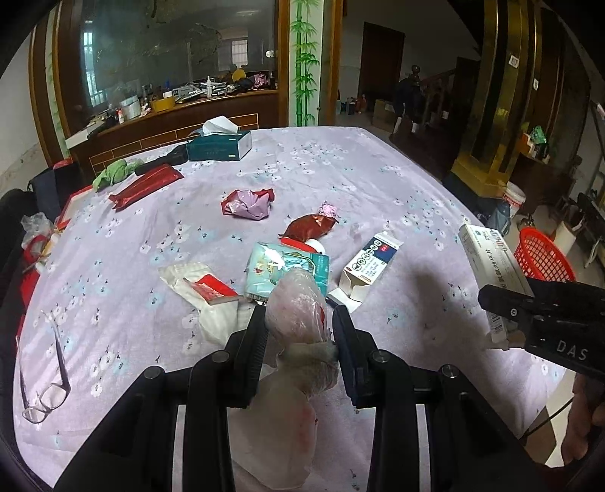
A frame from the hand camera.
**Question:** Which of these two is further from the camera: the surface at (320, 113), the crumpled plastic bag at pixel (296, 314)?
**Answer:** surface at (320, 113)

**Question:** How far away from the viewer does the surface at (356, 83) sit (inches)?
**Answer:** 145.3

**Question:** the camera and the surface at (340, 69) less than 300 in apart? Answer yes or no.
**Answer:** yes

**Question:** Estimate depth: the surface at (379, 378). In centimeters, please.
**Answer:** 6.7

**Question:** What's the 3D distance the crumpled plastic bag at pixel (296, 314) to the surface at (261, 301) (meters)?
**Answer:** 0.122

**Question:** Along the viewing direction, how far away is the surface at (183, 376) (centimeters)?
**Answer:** 6.6

